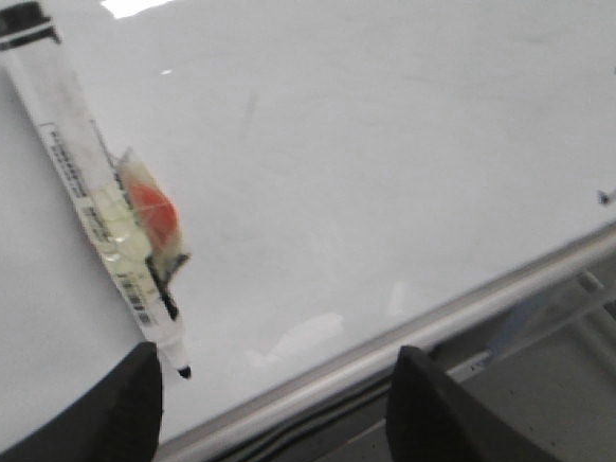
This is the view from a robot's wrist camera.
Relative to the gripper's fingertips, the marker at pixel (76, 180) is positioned 6.2 centimetres to the left, 2.9 centimetres up and 6.5 centimetres forward.
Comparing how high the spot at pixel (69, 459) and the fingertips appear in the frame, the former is lower.
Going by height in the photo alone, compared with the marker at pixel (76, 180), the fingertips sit lower.
